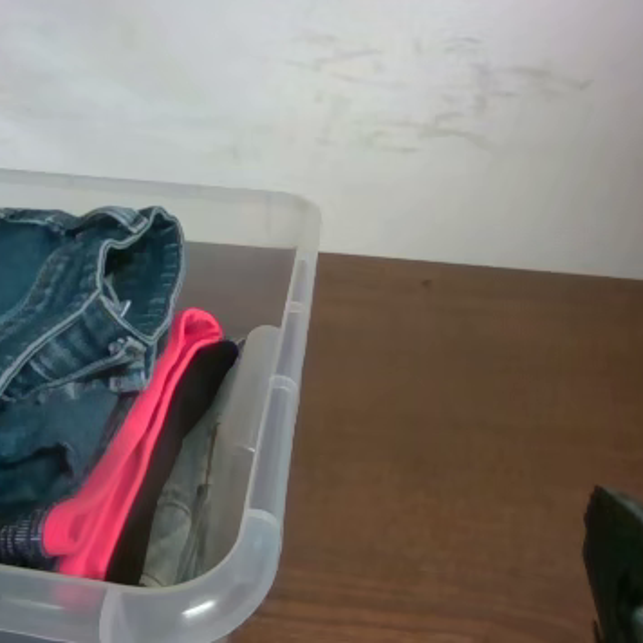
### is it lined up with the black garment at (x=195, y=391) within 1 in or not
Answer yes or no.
No

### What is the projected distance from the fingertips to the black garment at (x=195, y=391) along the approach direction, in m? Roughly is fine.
In the gripper's forward direction, the gap from the tips to the black garment at (x=195, y=391) measures 0.18 m.

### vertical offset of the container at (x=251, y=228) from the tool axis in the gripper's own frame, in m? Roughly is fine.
In the gripper's frame, the vertical correction needed to align with the container at (x=251, y=228) is 0.03 m down.

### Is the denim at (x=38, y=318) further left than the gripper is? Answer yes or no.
Yes

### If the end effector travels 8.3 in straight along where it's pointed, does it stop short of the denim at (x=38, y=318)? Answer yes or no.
No

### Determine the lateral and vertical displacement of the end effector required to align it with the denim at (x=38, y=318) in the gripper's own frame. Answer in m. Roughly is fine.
In the gripper's own frame, pointing the fingers straight at the denim at (x=38, y=318) calls for a shift of 0.10 m left and 0.04 m down.

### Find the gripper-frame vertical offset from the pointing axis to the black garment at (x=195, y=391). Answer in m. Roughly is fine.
The up/down move of the end effector in its own frame that lines it up with the black garment at (x=195, y=391) is 0.08 m down.

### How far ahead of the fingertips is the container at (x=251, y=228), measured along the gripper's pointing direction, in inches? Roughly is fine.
Measured along the approach axis, the fingertips are short of the container at (x=251, y=228) by 11 in.

